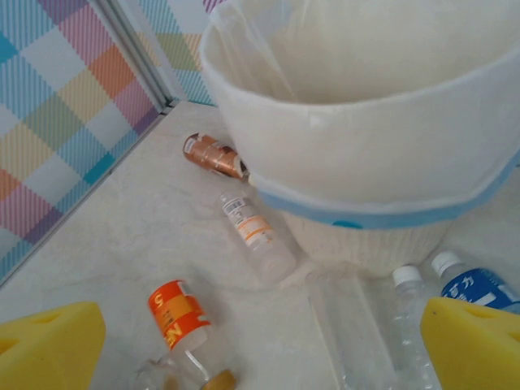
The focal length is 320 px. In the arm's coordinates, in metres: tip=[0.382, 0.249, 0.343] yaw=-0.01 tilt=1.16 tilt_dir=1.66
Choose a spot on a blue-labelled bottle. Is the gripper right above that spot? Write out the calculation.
Blue-labelled bottle: at (480, 292)
Spot straight below the gripper: below the picture
Offset right in the picture: about 0.167 m
Offset up in the picture: about 0.097 m
Picture right, in the arm's axes = (cos(yaw), sin(yaw)) = (cos(-0.01), sin(-0.01)) = (1.000, -0.010)
Picture up, in the arm's axes = (-sin(yaw), cos(yaw)) = (0.010, 1.000)
Move = offset right * picture right + offset up * picture up = 0.167 * (1.000, -0.010) + 0.097 * (0.010, 1.000) = (0.168, 0.095) m
Target = tip + move = (0.382, 0.249) + (0.168, 0.095) = (0.550, 0.344) m
Distance to move = sqrt(0.168^2 + 0.095^2) = 0.193 m
Lined up (within 0.02 m)? 0.193 >= 0.02, so no
